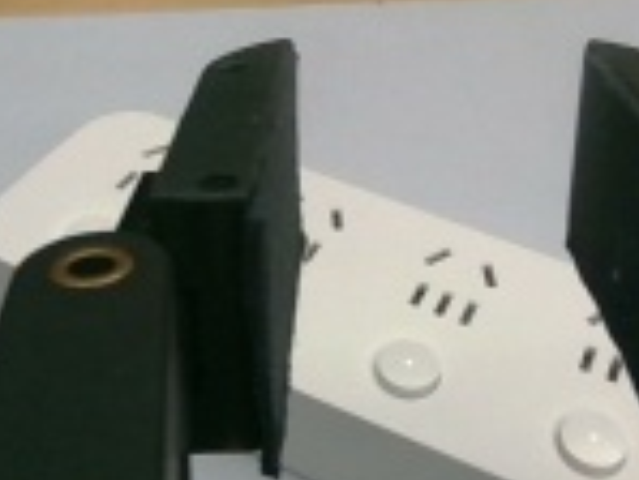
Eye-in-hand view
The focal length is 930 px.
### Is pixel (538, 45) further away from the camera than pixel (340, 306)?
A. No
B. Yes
B.

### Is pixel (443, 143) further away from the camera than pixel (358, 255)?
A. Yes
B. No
A.

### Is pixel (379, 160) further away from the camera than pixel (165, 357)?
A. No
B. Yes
B.

